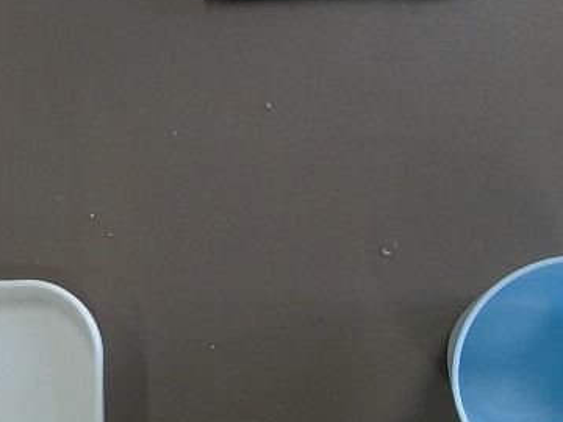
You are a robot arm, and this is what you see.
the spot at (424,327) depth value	12 inches
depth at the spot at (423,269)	12 inches
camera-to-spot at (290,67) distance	13 inches
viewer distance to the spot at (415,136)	13 inches
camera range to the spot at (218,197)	13 inches
